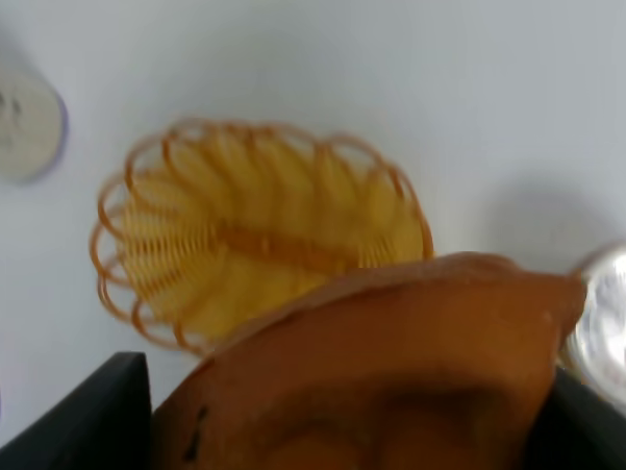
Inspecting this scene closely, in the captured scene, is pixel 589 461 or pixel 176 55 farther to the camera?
pixel 176 55

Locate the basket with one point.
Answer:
(253, 242)

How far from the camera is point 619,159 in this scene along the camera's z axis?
0.30m

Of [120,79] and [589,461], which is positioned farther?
[120,79]

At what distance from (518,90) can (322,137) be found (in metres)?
0.10

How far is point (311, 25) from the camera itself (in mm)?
356

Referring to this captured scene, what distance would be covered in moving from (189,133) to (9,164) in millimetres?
106

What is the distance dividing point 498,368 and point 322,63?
11.20 inches

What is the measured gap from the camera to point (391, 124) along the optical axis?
338mm

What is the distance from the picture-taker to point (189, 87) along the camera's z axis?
1.221 feet

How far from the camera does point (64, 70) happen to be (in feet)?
1.31

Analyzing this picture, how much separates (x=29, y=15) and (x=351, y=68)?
8.79 inches

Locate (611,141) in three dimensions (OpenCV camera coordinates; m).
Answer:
(0.143, -0.045, 0.304)

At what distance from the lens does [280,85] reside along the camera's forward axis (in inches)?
14.02

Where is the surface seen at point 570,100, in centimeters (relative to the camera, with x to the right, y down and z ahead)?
(12.7, -6.6, 31.2)

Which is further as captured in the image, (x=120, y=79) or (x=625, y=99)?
(x=120, y=79)

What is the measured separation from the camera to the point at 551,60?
317 millimetres

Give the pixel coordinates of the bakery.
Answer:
(377, 380)

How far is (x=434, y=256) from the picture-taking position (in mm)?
322
